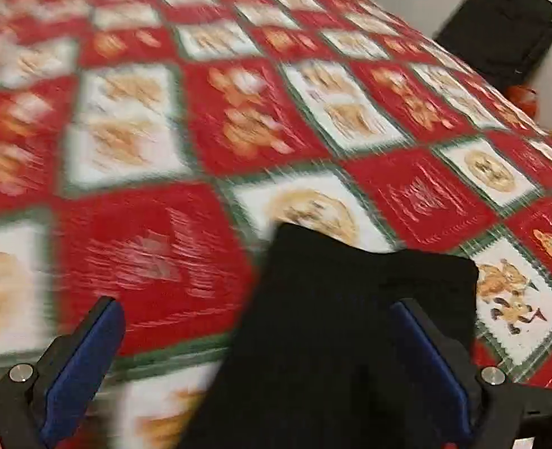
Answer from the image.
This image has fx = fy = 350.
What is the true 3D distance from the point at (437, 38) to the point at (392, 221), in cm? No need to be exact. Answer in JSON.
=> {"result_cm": 201}
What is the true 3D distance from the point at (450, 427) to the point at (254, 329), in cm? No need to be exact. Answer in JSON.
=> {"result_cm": 10}
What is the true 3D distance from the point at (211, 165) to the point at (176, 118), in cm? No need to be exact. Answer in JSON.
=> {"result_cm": 6}
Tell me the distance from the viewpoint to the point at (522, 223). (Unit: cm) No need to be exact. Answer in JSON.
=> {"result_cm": 23}
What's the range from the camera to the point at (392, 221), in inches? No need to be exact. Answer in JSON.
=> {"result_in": 8}
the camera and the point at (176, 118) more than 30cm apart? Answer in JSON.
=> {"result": false}
